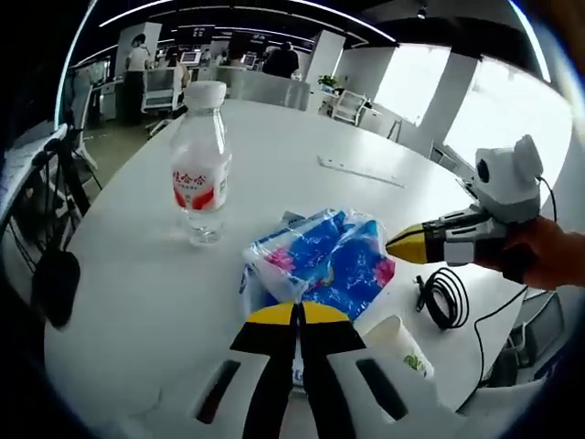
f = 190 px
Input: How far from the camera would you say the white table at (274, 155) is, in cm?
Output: roughly 42.4cm
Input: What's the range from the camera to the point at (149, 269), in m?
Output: roughly 0.164m
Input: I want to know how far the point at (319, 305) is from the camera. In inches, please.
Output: roughly 3.9in
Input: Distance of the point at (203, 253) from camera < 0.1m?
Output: no
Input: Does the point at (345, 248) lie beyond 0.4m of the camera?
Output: no
